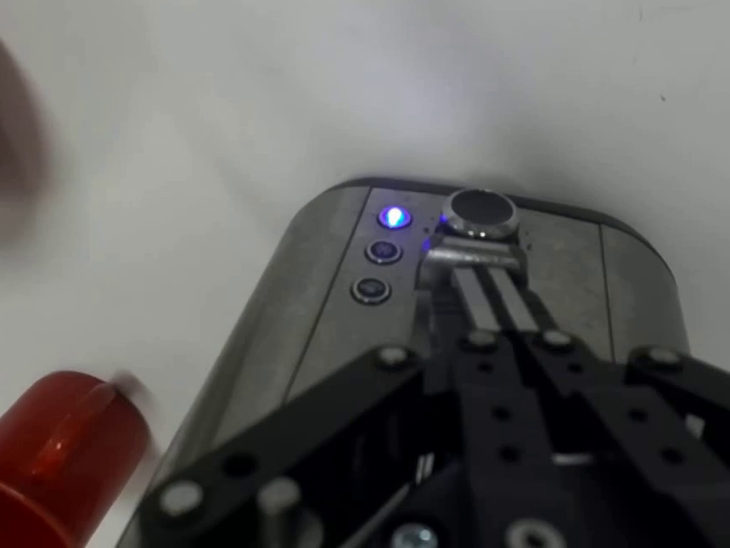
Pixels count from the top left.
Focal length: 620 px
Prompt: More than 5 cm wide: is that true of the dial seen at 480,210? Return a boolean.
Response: false

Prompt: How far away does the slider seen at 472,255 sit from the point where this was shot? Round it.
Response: 17 cm

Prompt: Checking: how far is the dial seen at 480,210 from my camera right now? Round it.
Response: 18 cm

